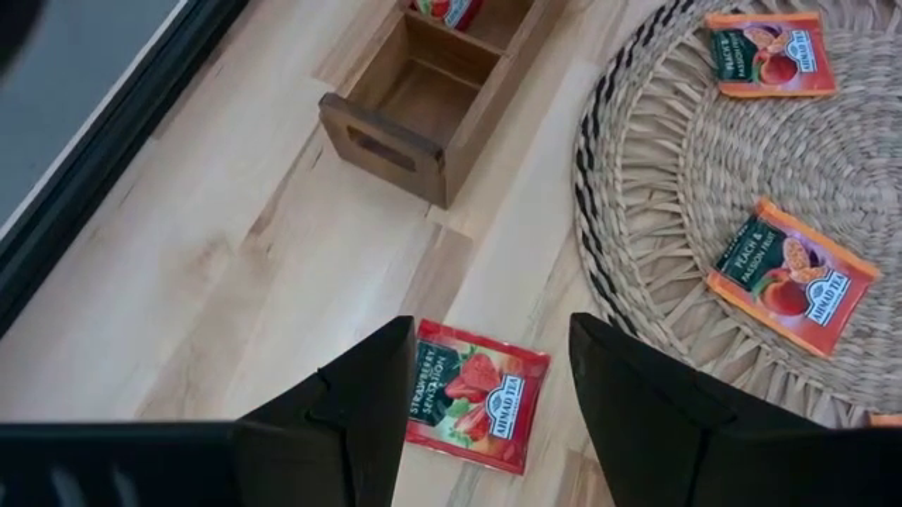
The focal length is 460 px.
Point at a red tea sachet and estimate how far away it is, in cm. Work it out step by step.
Position in the image: (478, 413)
Edges: (455, 454), (488, 339)
Size in the image = sqrt((488 - 455)^2 + (454 - 339)^2) = 120 px
Real size: about 6.3 cm
Depth = focal length * real size / size in the image = 460 * 6.3 / 120 = 24.1 cm
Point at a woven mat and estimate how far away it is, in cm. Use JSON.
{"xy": [677, 185], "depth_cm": 28.0}
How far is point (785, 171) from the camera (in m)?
0.281
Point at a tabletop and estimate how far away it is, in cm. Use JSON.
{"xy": [227, 268], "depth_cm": 26.8}
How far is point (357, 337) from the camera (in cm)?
25.8
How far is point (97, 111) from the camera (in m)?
0.283
